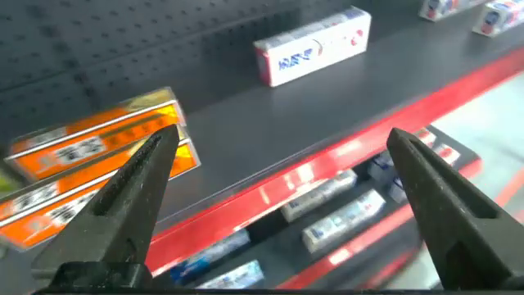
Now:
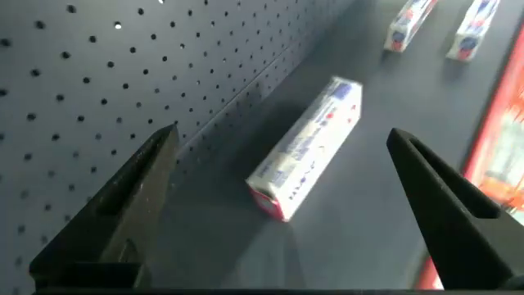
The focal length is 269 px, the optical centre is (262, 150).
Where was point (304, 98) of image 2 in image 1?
hidden
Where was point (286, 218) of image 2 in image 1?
[273, 81]
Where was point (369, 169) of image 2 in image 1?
[352, 76]
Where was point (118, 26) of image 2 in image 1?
out of view
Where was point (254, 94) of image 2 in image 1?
[292, 15]
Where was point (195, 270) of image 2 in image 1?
[199, 92]
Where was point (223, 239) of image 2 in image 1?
[225, 83]
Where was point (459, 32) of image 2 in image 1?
[487, 5]
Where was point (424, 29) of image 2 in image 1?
[466, 9]
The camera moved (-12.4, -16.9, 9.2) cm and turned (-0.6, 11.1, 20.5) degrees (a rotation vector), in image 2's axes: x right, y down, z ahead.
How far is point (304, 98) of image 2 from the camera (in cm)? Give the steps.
Match in image 1: hidden, so can't triangulate
Depth ≈ 43.7 cm
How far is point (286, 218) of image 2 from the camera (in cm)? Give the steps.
Match in image 1: (273, 81)
Lens distortion: small
Corrected for the turn = (273, 81) rotated by (0.6, -11.1, -20.5) degrees = (195, 87)
Disparity in y = 87 - 218 = -131 px
Pixels from centre = 87 - 150 = -63 px
Depth = (focal length · move down - pixels from centre · move ahead) / disparity = (269 · (-16.9) - (-63) · 9.2) / (-131) = (-4546.1 - (-579.6)) / (-131) = -3966.5 / (-131) = 30.3 cm
